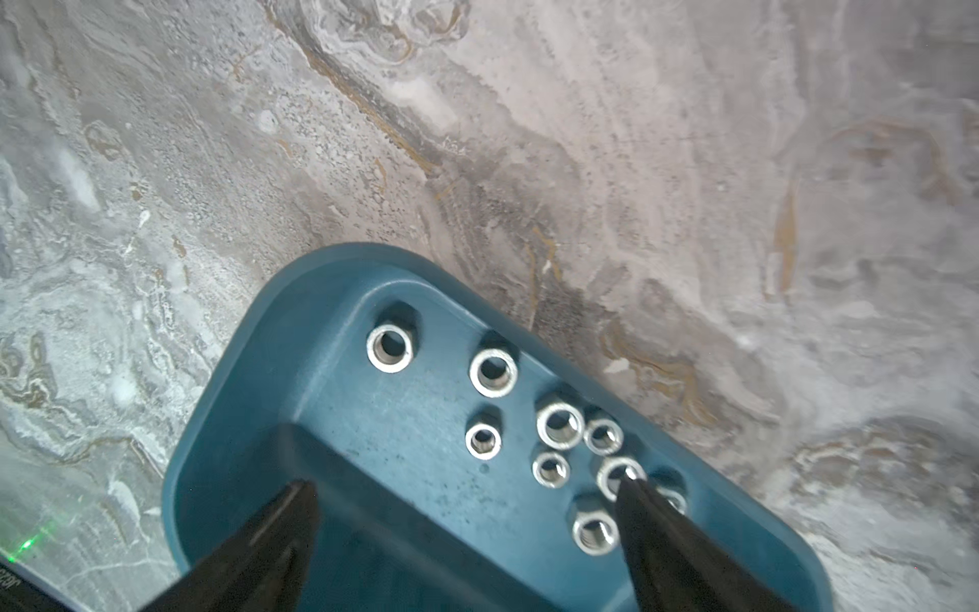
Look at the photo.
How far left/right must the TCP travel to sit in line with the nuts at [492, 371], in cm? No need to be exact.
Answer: 1 cm to the right
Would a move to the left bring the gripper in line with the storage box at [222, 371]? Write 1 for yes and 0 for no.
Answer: 1
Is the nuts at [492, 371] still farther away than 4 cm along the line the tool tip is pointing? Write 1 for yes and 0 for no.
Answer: 1
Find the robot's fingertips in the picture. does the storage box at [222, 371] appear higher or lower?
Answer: higher
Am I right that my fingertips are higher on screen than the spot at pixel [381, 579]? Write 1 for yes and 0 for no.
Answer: 1
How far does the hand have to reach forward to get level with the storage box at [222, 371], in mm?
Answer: around 36 mm
